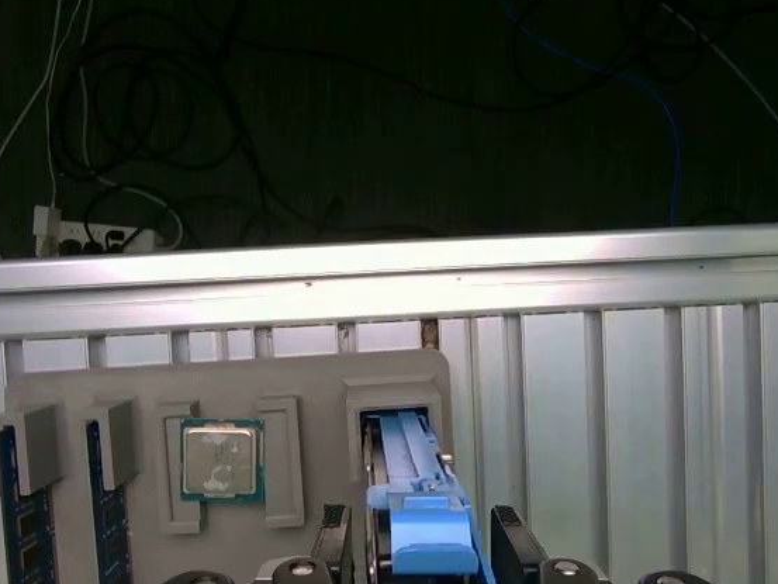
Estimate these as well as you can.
**Question:** Okay, so there's the processor chip at (221, 460). Is the disk at (414, 460) farther from the camera than that, or closer?
**Answer:** closer

**Question:** Where the processor chip at (221, 460) is the reference, is the disk at (414, 460) right or left of it in the photo?
**Answer:** right

**Question:** Based on the image, is the processor chip at (221, 460) more than 6 centimeters across?
**Answer:** no

